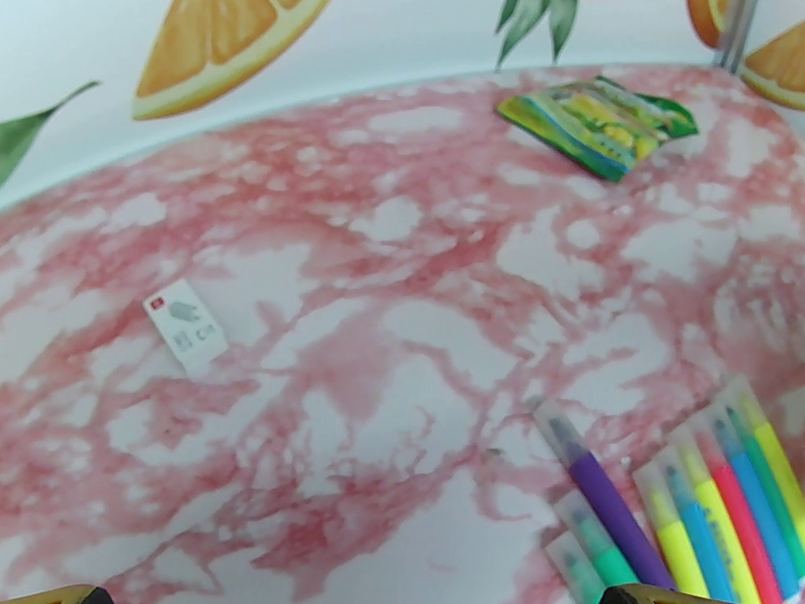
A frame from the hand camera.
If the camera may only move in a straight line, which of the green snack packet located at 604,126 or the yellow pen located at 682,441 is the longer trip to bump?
the green snack packet
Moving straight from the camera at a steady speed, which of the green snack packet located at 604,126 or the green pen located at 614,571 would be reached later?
the green snack packet
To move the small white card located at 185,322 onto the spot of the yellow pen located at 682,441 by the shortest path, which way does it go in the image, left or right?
right
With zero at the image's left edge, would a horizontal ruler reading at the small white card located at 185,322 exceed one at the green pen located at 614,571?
no
